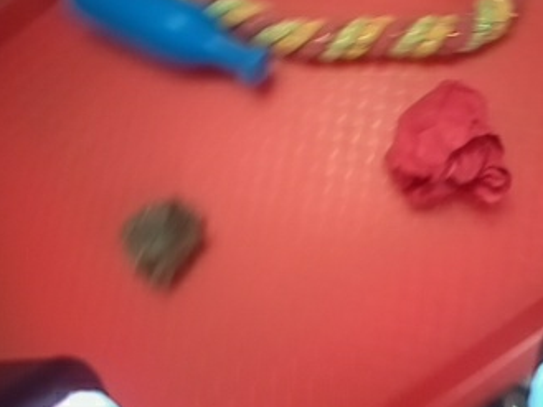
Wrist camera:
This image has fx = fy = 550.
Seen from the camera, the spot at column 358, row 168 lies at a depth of 0.25 metres.
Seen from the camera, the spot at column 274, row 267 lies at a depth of 0.25 metres.
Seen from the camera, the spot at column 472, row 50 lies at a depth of 0.24 metres.
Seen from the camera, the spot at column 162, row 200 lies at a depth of 0.27 metres.
